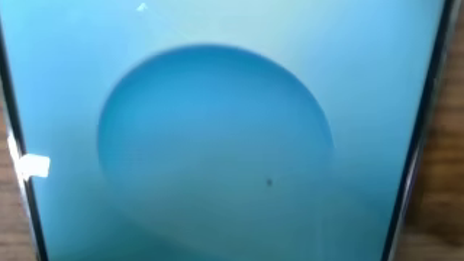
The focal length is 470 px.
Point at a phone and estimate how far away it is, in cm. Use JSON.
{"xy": [221, 5], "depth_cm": 7.4}
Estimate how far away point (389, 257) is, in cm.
10.4
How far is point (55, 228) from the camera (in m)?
0.093
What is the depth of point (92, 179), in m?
0.087
